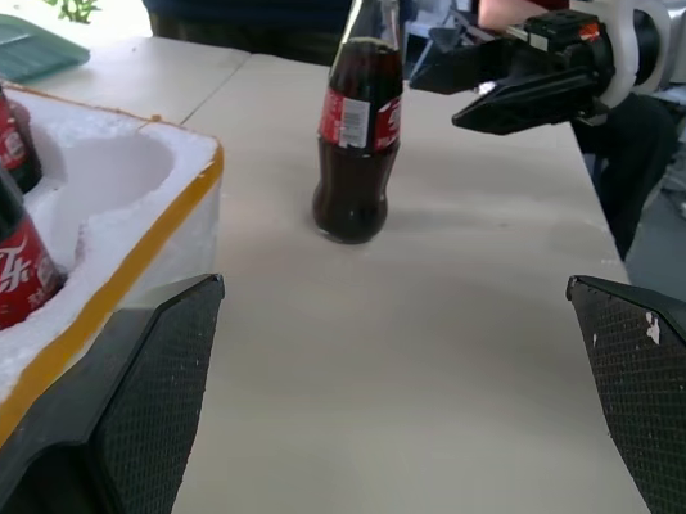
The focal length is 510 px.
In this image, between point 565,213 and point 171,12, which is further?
point 171,12

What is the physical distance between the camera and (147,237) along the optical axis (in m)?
0.202

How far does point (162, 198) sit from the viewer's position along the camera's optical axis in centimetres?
21.7

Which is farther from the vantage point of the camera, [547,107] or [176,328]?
[547,107]

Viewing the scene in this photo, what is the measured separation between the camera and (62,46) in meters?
0.572

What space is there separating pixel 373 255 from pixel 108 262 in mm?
208

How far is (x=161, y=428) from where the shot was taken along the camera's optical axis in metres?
0.072

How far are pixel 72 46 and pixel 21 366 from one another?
554 mm

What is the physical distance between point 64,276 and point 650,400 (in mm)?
202

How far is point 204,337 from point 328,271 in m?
0.254

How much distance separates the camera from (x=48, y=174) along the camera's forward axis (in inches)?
10.31

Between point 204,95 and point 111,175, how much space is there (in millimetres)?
326

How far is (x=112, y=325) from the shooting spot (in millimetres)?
74

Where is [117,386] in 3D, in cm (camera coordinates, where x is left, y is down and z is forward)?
(2.7, 1.6, 6.2)

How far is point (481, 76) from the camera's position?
0.357m

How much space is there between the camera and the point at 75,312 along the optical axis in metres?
0.166

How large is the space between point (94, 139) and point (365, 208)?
17.4 centimetres

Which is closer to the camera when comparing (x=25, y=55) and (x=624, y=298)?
(x=624, y=298)

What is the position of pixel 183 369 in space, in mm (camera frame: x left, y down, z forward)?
(25, 18, 81)

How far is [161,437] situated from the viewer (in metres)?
0.072

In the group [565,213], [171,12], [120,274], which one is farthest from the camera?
[171,12]

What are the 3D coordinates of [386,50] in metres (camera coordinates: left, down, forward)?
(-0.026, -0.123, 0.301)

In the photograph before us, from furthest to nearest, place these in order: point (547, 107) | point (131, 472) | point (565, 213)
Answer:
1. point (565, 213)
2. point (547, 107)
3. point (131, 472)
